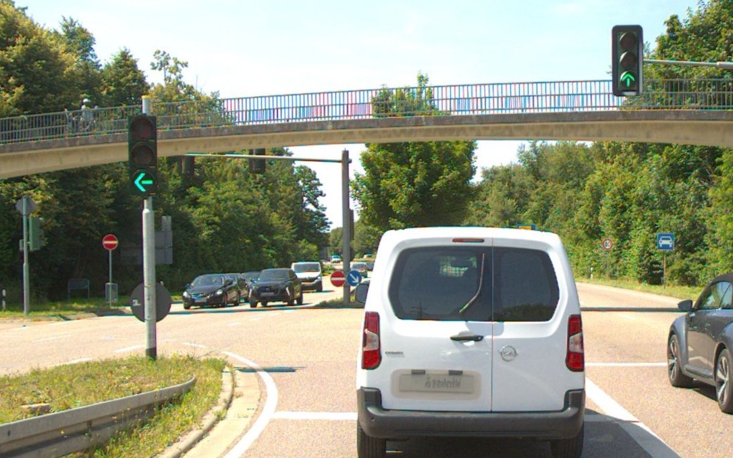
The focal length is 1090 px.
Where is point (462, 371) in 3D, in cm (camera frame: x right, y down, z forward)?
(69, 99, 786)

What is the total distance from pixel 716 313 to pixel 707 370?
2.22ft

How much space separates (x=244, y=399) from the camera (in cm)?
1270

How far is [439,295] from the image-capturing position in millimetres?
9454

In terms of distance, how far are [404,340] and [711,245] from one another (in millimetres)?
47328

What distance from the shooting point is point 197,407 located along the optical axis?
1099cm

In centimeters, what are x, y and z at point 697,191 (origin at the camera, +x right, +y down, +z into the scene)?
(1726, -189, 5560)

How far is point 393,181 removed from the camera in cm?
4677

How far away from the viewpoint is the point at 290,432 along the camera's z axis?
10143 mm

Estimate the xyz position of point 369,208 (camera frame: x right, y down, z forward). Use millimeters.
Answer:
(150, -867, 48641)

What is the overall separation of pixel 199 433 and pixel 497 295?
331cm

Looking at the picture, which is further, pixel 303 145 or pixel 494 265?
pixel 303 145

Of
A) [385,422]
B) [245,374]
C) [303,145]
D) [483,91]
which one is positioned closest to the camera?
[385,422]

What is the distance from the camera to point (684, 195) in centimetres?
5604

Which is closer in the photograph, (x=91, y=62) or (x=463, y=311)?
(x=463, y=311)

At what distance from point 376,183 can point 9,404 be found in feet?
125

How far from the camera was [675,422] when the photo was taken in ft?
34.1

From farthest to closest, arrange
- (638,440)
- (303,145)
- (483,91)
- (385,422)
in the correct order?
(303,145) → (483,91) → (638,440) → (385,422)

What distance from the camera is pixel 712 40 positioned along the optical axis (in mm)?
38596

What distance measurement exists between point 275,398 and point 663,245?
44.9 metres

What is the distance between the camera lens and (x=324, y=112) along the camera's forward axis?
3879cm

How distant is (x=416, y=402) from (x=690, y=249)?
5043cm

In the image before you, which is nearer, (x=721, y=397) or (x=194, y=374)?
(x=721, y=397)
